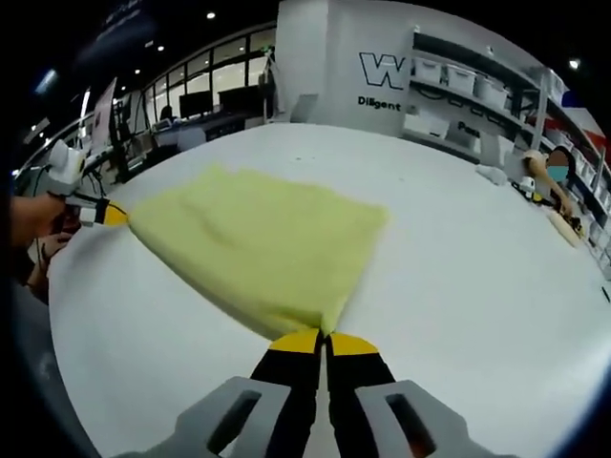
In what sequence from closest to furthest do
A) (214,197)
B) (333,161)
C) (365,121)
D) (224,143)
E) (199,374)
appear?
(199,374), (214,197), (333,161), (224,143), (365,121)

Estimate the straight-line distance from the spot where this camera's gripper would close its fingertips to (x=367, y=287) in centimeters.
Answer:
5.6

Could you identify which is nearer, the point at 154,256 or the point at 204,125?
the point at 154,256

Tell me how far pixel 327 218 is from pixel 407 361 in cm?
16.8

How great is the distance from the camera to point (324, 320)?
0.414ft

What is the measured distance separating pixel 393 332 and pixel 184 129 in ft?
8.244

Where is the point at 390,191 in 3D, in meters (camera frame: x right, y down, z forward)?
(0.129, -0.083, 0.326)

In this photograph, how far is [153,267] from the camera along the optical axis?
0.550 ft

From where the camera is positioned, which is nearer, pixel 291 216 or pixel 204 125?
pixel 291 216

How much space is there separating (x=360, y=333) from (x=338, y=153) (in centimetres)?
45.8

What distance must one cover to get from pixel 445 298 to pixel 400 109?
253.0cm

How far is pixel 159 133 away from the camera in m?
1.808

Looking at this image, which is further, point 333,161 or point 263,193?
point 333,161

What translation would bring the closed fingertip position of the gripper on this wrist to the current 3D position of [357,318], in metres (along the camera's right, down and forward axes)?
(0.021, 0.007, 0.020)

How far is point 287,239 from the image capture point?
0.643 feet

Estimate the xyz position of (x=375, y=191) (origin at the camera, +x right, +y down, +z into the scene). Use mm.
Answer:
(99, -80, 321)

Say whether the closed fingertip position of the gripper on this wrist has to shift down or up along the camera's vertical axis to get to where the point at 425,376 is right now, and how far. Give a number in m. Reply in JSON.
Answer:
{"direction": "down", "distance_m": 0.045}

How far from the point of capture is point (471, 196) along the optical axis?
1.193 ft

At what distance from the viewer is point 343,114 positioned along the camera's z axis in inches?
86.54

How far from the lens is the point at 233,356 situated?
11.6 cm

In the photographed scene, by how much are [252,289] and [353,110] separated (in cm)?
263.0

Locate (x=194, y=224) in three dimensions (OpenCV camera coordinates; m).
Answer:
(-0.145, -0.017, 0.208)

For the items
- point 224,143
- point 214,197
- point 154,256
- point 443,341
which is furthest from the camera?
point 224,143

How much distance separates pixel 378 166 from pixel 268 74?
242.0 cm

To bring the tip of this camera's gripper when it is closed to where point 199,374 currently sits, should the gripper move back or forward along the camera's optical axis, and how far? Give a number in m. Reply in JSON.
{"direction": "back", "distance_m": 0.028}

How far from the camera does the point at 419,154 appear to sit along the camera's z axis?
0.596 m

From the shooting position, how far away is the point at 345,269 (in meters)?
0.169
